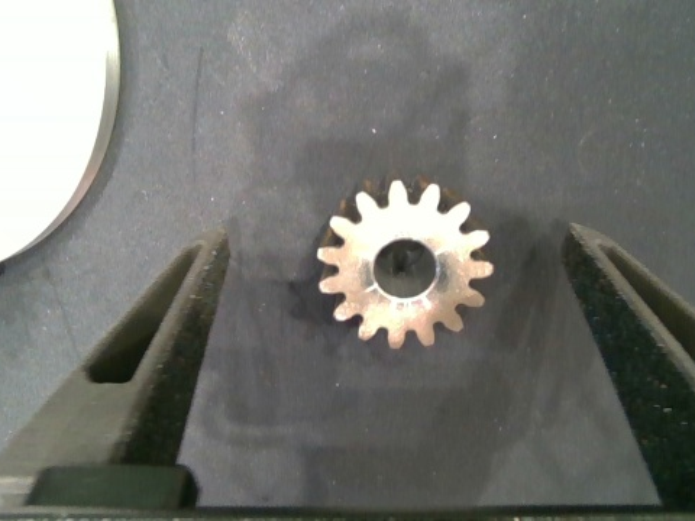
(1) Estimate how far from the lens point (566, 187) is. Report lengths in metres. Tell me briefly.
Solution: Looking through the camera, point (566, 187) is about 0.128 metres away.
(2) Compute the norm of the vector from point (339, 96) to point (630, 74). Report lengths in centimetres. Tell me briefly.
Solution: The straight-line distance between point (339, 96) and point (630, 74) is 7.5 centimetres.
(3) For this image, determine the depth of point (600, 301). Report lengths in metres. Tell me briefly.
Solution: Point (600, 301) has a depth from the camera of 0.104 metres.
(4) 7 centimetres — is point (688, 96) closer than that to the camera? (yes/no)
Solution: no
